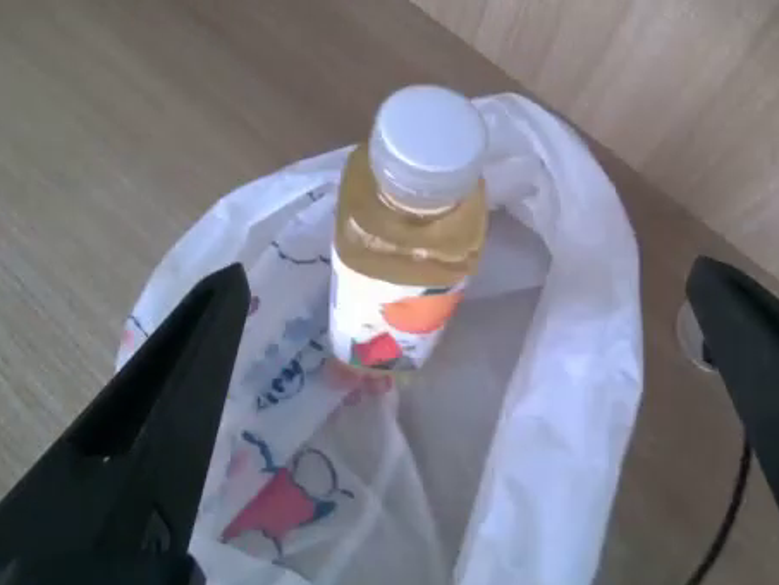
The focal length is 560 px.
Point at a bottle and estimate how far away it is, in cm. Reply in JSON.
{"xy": [413, 207], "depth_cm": 19.3}
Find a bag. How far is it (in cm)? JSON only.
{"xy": [417, 487], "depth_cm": 30.0}
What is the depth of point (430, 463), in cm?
30.7
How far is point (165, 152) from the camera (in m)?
0.35
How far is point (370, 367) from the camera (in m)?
0.31
